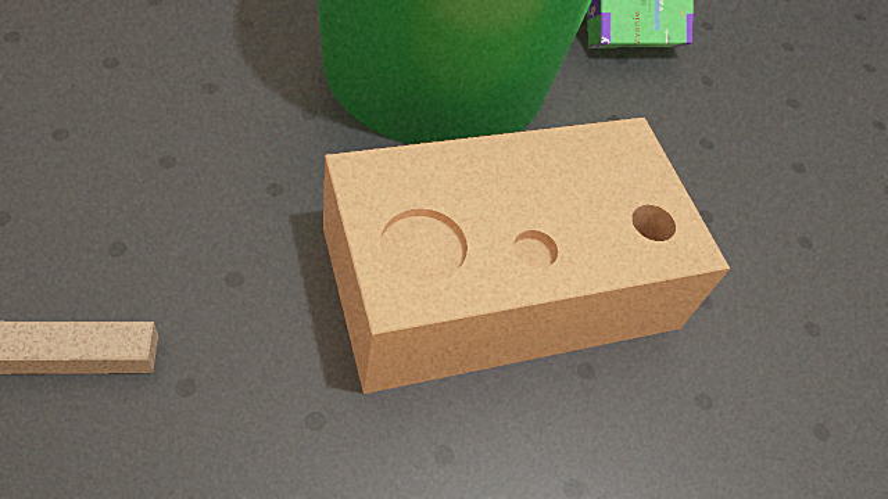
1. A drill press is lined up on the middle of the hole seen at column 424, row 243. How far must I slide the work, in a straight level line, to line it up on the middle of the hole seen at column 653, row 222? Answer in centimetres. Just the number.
8
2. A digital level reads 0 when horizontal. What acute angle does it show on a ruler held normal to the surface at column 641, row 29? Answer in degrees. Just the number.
48
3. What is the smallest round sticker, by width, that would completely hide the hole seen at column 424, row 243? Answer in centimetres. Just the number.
3
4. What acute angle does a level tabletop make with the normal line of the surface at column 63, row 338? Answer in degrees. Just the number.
90
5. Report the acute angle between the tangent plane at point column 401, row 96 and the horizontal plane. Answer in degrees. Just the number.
85
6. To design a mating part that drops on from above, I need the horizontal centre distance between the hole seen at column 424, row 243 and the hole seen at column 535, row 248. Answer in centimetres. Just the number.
4
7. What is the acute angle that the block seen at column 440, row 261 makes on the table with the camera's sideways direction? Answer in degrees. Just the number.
16
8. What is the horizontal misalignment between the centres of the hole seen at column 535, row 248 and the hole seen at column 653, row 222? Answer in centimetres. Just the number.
5
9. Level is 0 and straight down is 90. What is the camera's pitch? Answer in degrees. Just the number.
55
